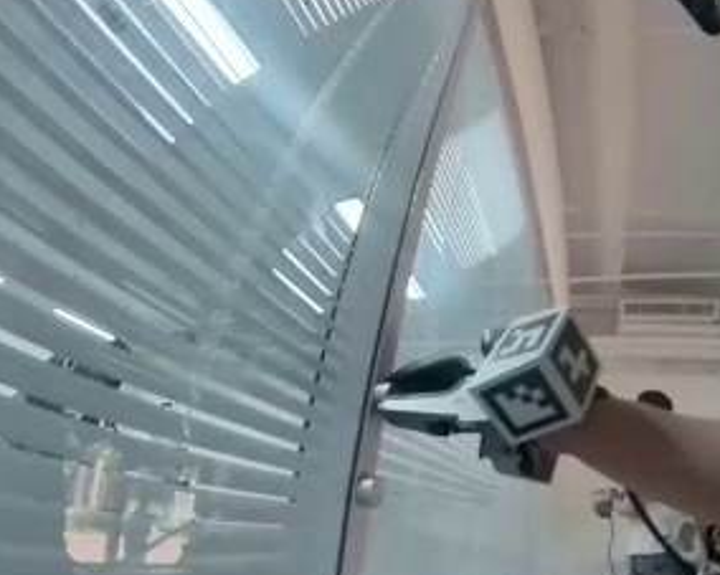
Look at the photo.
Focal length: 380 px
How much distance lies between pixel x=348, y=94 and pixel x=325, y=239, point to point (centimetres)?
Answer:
Best guess: 18.7 cm.
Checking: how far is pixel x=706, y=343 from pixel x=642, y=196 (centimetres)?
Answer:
The distance is about 166.6 cm.
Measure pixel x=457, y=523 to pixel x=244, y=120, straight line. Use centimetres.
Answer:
Looks like 68.9 cm.
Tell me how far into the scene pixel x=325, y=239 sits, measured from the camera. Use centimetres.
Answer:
Approximately 40.0 cm.
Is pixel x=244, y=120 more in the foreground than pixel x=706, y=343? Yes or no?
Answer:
yes
